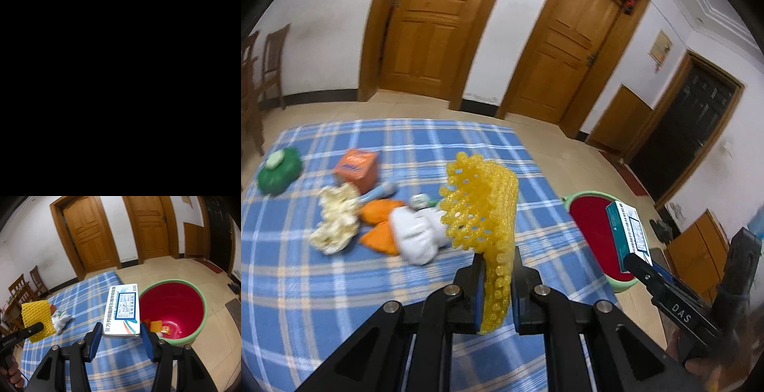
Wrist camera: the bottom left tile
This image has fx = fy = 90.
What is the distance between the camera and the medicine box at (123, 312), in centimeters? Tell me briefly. From where the picture was taken, the medicine box at (123, 312) is about 12.3 cm away.
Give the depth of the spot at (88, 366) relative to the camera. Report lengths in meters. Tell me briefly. The estimated depth of the spot at (88, 366) from the camera is 0.151 m.
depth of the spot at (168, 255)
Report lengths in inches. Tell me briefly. The z-distance from the camera to the spot at (168, 255) is 73.2 in.
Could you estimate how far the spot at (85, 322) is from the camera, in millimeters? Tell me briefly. From where the picture was taken, the spot at (85, 322) is about 247 mm away.
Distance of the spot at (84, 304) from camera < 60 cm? Yes
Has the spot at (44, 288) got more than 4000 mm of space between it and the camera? No
